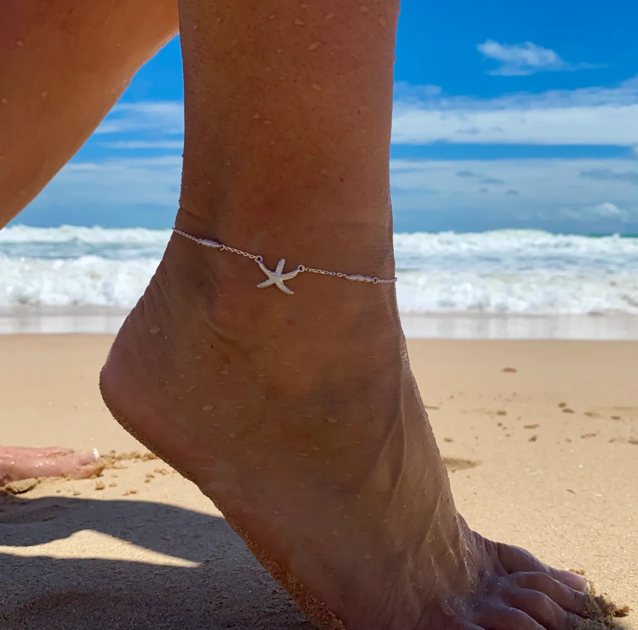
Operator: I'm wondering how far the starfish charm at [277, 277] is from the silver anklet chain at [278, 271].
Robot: It comes to 0.2 cm.
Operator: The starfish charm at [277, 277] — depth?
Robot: 39.7 cm, roughly.
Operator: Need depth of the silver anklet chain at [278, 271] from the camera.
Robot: Roughly 39.7 cm.
